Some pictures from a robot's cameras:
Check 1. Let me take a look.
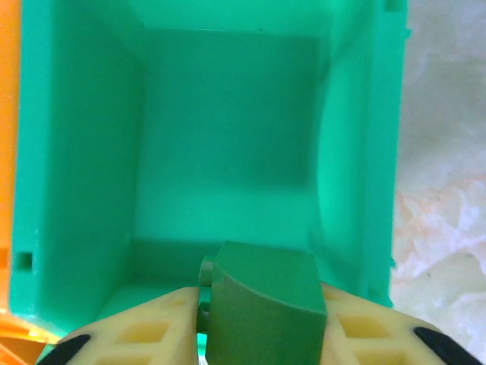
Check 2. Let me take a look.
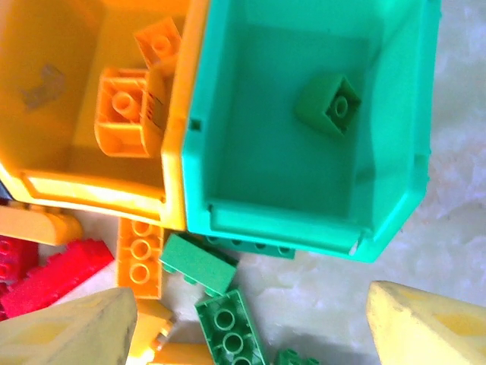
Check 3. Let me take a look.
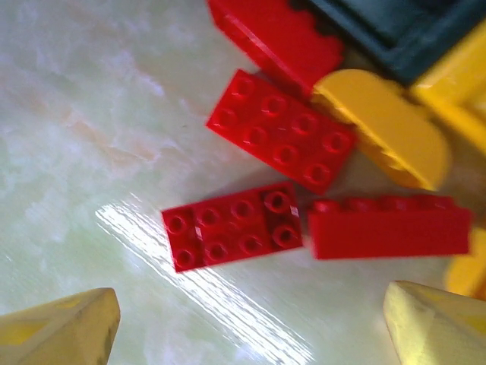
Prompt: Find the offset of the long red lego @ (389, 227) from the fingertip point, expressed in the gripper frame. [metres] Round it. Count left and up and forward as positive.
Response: [-0.06, 0.00, 0.03]

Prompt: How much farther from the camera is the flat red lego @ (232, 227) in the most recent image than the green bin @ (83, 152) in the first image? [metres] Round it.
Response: 0.03

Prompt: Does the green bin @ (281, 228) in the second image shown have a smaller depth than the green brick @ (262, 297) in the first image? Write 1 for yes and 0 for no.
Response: 0

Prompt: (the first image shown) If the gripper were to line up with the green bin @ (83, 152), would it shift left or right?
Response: left

